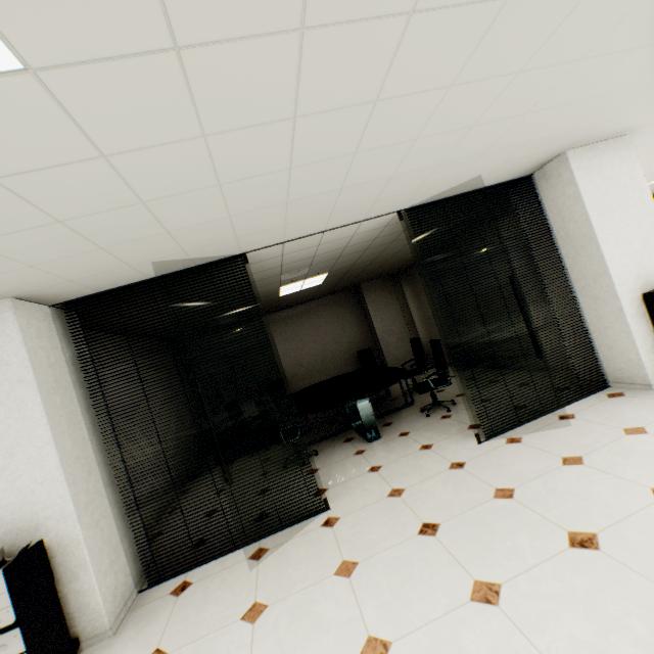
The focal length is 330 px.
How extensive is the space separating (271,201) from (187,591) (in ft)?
11.7

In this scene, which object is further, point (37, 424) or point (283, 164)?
point (37, 424)

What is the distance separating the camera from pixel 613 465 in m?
2.76

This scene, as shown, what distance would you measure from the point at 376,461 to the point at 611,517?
8.47 feet

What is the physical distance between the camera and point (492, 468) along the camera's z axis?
332cm

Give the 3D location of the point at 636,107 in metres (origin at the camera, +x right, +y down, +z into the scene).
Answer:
(3.14, -2.23, 3.32)

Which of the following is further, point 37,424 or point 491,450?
point 491,450

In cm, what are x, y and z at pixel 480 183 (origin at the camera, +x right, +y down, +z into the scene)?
(191, -179, 407)

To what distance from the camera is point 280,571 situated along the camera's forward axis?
112 inches

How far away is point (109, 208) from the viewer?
208 cm

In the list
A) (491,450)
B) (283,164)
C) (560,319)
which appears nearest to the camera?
(283,164)

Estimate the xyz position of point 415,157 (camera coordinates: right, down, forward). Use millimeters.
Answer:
(754, -1442, 2789)

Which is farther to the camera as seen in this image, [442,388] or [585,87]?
[442,388]

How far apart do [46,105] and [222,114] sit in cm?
70

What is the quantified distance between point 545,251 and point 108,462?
6045 millimetres

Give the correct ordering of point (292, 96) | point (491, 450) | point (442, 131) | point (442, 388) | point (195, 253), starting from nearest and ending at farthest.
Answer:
point (292, 96), point (442, 131), point (195, 253), point (491, 450), point (442, 388)

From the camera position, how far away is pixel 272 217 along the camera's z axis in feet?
9.87

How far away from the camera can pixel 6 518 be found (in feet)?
8.85

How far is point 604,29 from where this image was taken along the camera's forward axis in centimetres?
195

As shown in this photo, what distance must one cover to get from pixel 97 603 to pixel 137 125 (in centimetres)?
363

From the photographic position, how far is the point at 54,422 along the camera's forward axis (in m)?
2.88

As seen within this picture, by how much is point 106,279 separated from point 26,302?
2.33 ft

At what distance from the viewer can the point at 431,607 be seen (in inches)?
79.7
